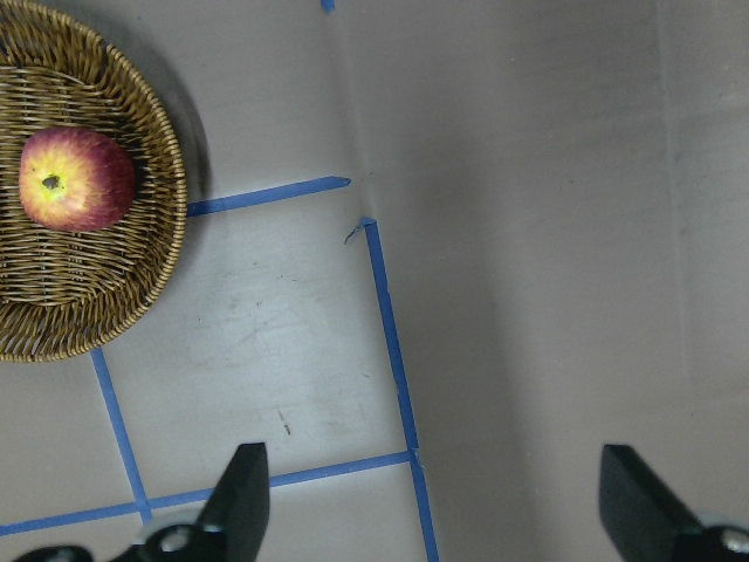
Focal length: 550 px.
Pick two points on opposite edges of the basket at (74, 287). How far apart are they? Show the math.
True size ≈ 21.5 cm
Edges: (93, 31), (93, 348)
Size in pixels = 348 - 31 = 317 px
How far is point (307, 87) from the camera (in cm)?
39.9
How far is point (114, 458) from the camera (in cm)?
45.5
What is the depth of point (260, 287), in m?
0.429
